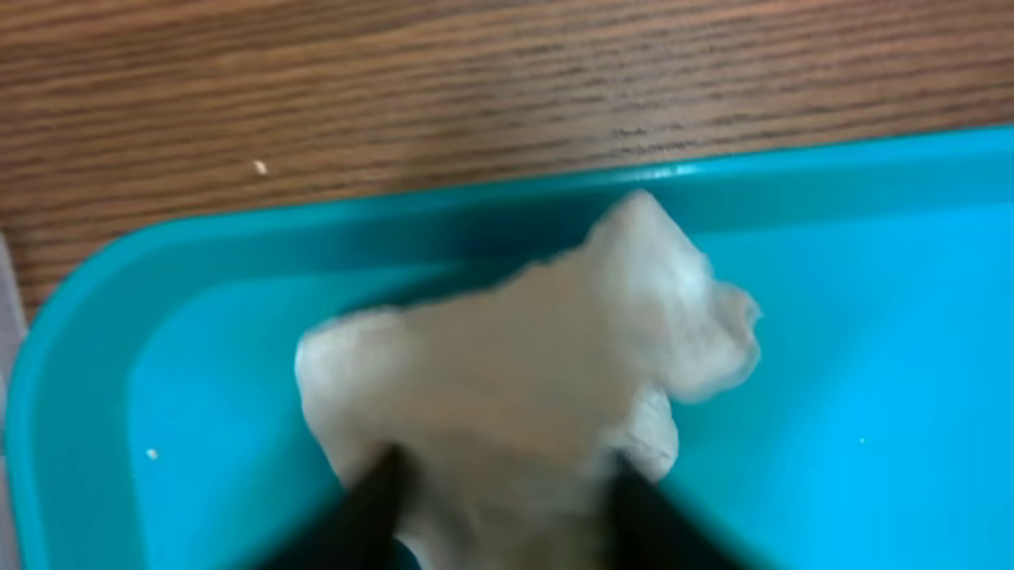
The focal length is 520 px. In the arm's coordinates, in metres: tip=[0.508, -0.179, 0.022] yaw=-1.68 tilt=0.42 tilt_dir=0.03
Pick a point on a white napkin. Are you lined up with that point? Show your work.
White napkin: at (512, 377)
Where the gripper would land: (503, 468)
Error right in the picture ≈ 0.001 m
Error up in the picture ≈ 0.017 m
Picture right, in the arm's axes = (cos(yaw), sin(yaw)) = (cos(-1.68), sin(-1.68)) = (-0.109, -0.994)
Picture up, in the arm's axes = (-sin(yaw), cos(yaw)) = (0.994, -0.109)
Move = error right * picture right + error up * picture up = 0.001 * (-0.109, -0.994) + 0.017 * (0.994, -0.109) = (0.017, -0.003) m
New position = tip + move = (0.508, -0.179) + (0.017, -0.003) = (0.525, -0.182) m
Distance to move = sqrt(0.017^2 + (-0.003)^2) = 0.017 m
Lined up (within 0.02 m)? 0.017 < 0.02, so yes
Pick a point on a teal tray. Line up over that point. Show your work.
Teal tray: at (846, 461)
Where the gripper would land: (503, 468)
Error right in the picture ≈ 0.075 m
Error up in the picture ≈ -0.006 m
Picture right, in the arm's axes = (cos(yaw), sin(yaw)) = (cos(-1.68), sin(-1.68)) = (-0.109, -0.994)
Picture up, in the arm's axes = (-sin(yaw), cos(yaw)) = (0.994, -0.109)
Move = error right * picture right + error up * picture up = 0.075 * (-0.109, -0.994) + (-0.006) * (0.994, -0.109) = (-0.014, -0.074) m
New position = tip + move = (0.508, -0.179) + (-0.014, -0.074) = (0.494, -0.253) m
Distance to move = sqrt((-0.014)^2 + (-0.074)^2) = 0.075 m
Already lined up (within 0.02 m)? 0.075 >= 0.02, so no
